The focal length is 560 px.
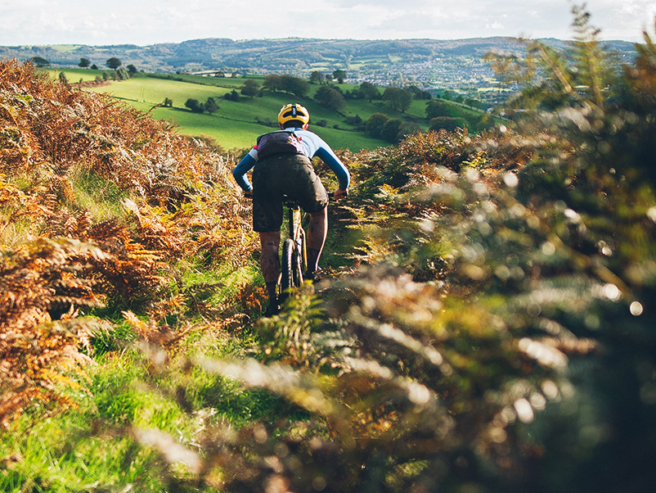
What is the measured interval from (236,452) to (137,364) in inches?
99.5

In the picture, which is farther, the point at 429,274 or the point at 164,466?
the point at 429,274

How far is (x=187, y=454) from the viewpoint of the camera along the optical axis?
2.06 m

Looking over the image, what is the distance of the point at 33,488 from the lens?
3081 mm

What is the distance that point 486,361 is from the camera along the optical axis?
6.82 ft

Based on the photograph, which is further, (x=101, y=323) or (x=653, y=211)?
(x=101, y=323)

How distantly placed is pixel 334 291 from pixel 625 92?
237 cm

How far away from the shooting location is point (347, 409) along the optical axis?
2746 mm

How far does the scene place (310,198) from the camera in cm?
649

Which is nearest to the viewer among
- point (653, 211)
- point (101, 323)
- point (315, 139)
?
point (653, 211)

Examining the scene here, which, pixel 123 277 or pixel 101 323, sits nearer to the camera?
pixel 101 323

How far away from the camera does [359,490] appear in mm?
2001

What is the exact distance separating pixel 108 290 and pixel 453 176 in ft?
12.3

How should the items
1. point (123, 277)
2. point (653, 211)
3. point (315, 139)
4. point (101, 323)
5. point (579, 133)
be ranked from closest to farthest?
point (653, 211), point (579, 133), point (101, 323), point (123, 277), point (315, 139)

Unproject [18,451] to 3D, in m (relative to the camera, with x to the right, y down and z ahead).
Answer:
(-1.78, 1.18, 3.08)

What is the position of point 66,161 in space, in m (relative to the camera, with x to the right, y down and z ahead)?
(-4.23, -1.37, 8.72)

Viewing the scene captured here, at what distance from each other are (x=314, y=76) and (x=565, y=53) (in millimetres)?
66276

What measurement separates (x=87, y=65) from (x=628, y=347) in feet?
221

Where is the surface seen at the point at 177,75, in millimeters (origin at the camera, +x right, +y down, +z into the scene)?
(-17247, -19350, 62378)

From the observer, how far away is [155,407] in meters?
3.99

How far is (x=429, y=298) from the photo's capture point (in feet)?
7.72

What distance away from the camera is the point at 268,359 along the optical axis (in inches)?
170

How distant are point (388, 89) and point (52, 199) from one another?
53.7 m
